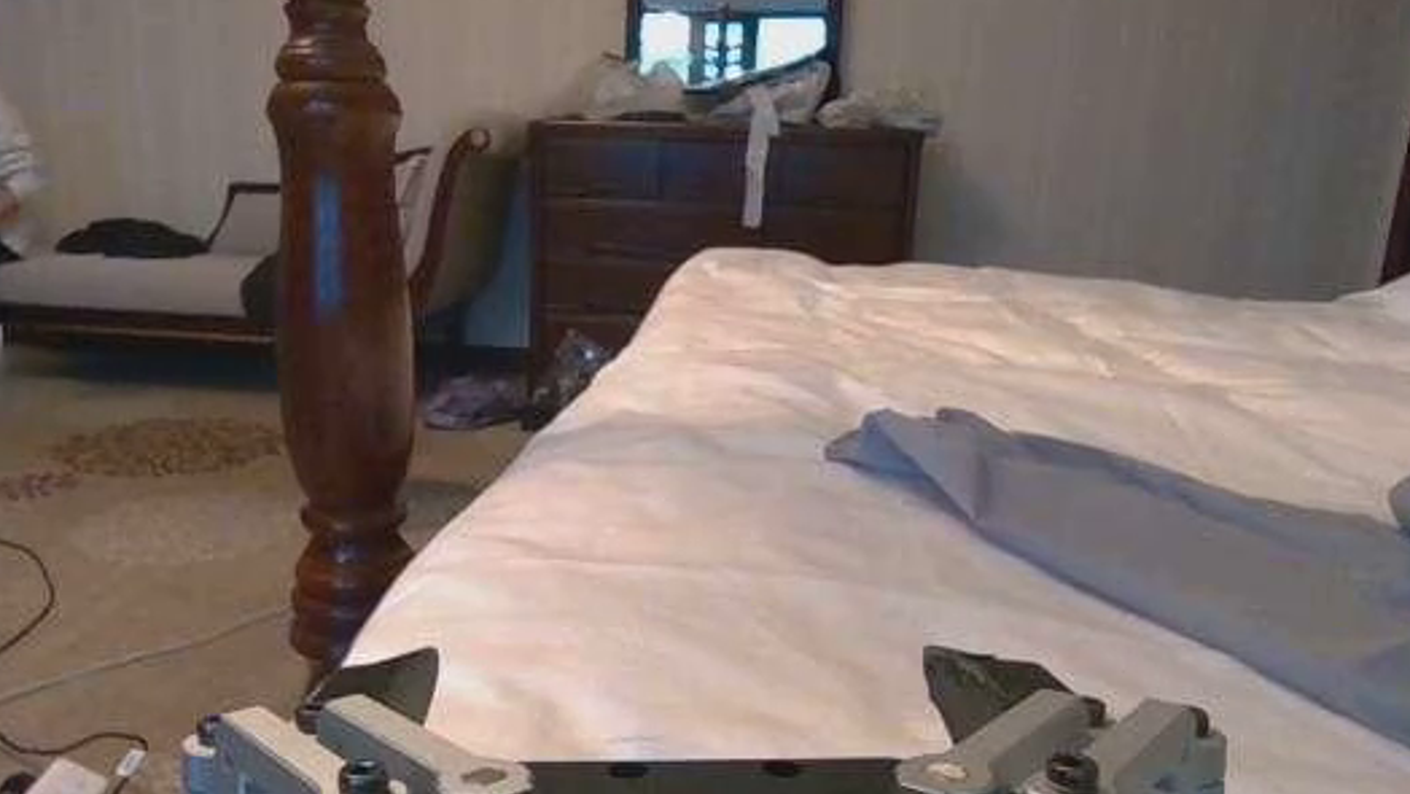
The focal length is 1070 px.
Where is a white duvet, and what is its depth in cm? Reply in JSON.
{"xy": [671, 585], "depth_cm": 40.7}
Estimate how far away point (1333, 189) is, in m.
3.405
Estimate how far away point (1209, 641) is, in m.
0.401
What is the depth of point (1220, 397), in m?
0.830
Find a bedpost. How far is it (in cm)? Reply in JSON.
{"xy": [343, 332], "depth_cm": 74.0}
